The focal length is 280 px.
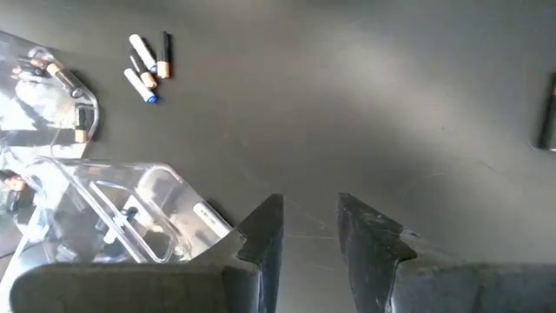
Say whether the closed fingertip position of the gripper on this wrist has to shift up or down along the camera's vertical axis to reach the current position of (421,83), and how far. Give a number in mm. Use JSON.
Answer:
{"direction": "up", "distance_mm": 71}

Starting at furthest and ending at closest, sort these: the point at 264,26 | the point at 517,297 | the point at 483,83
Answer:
the point at 264,26 > the point at 483,83 > the point at 517,297

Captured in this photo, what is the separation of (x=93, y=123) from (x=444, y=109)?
13.63 inches

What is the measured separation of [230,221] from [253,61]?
5.78 inches

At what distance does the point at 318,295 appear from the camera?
0.785ft

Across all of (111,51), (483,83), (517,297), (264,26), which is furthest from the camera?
(111,51)

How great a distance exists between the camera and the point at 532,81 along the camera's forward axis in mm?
175

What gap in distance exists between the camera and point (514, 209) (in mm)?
183

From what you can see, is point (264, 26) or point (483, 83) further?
point (264, 26)

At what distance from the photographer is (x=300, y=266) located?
243mm

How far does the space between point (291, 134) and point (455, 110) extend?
120 millimetres

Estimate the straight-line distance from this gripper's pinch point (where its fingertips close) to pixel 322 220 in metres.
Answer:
0.13

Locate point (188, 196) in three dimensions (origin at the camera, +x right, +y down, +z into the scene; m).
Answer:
(-0.089, 0.038, 0.271)

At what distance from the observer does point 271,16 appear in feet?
0.77

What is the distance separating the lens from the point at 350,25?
0.698 ft

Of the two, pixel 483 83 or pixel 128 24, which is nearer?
pixel 483 83

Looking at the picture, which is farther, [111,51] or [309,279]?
[111,51]

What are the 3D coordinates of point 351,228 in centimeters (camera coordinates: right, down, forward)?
(2.2, 2.2, 8.7)

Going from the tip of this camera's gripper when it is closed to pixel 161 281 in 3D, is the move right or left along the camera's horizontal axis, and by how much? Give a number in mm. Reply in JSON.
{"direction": "left", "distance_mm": 26}

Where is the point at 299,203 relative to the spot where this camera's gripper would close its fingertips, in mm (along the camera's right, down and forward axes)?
(5, 20, 130)

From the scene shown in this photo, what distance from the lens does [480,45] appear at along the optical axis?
18.3cm

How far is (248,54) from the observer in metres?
0.25

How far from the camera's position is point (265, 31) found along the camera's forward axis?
23.8 cm

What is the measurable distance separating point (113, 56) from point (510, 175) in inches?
14.80

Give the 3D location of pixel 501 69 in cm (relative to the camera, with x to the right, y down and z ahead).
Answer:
(14.2, -5.7, 18.0)

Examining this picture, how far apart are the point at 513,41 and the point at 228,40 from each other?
211 millimetres
